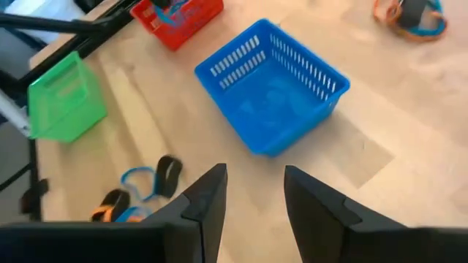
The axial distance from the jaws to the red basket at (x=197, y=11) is 14in.
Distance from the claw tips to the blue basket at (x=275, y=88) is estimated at 9in.
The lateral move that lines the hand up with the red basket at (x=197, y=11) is 3in to the left.
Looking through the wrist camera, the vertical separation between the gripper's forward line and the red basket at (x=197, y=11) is 4in up.
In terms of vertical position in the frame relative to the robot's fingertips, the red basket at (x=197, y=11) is further up.
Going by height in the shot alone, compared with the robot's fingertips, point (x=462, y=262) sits lower.
